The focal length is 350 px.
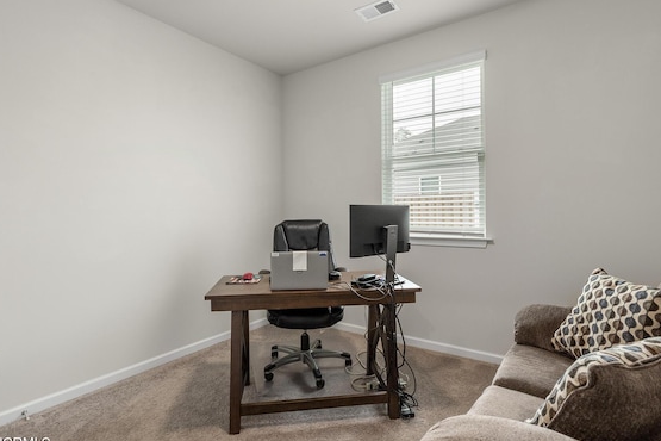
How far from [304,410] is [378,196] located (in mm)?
1907

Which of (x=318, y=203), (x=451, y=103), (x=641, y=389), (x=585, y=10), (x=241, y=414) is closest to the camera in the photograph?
(x=641, y=389)

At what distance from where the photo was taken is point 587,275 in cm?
241

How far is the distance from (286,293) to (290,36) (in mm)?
2322

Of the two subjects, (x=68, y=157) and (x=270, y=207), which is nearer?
(x=68, y=157)

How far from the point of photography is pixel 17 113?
204 cm

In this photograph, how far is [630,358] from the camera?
929 millimetres

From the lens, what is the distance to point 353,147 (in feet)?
11.3

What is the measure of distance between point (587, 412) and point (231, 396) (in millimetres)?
1650

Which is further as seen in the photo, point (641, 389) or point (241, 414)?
point (241, 414)

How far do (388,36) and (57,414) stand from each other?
367 centimetres

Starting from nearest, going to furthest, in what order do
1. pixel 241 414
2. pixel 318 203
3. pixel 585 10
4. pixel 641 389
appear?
1. pixel 641 389
2. pixel 241 414
3. pixel 585 10
4. pixel 318 203

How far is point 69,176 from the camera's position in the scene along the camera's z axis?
2277 mm

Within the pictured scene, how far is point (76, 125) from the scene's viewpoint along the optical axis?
230 centimetres

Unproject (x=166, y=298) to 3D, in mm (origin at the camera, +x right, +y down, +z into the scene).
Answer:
(-1353, 638, 2875)

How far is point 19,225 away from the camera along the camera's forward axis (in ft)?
6.77

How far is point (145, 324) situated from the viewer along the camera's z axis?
8.96 feet

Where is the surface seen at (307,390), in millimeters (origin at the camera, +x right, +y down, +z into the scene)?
(-151, 1123, 2348)

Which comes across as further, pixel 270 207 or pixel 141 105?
pixel 270 207

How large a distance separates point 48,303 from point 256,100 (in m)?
2.53

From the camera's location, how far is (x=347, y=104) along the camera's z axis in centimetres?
346

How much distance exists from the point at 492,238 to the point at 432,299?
73 centimetres

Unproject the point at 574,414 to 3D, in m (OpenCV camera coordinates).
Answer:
(0.60, 0.48, 0.89)
